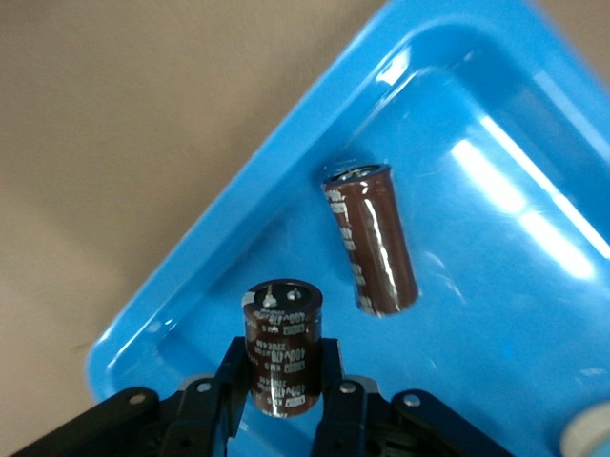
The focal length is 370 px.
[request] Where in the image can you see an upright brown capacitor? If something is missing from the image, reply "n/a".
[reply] [282, 347]
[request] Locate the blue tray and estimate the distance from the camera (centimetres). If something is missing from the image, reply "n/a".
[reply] [191, 286], 16.6 cm
